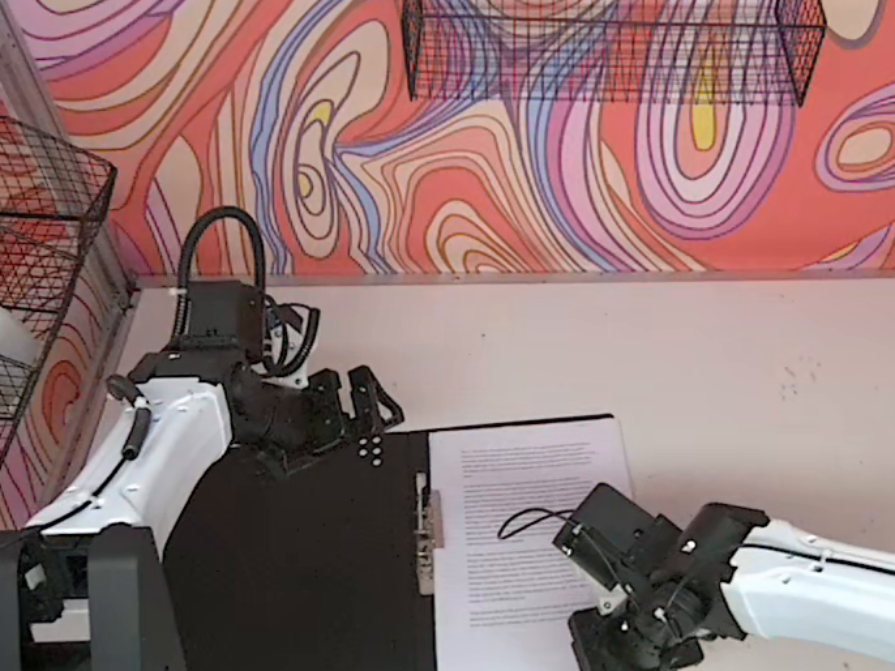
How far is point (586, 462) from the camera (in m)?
1.050
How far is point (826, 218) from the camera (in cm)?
121.8
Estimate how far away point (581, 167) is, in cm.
116.5
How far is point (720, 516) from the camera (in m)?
0.652
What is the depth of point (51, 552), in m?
0.507
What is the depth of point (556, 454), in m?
1.057
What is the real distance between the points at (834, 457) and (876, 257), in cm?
35.3
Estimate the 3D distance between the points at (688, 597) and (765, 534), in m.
0.064
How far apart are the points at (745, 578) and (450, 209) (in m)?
0.732
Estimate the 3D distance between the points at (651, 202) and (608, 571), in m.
0.632
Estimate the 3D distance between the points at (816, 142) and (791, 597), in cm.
72.2
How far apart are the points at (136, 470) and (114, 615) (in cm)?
10.4
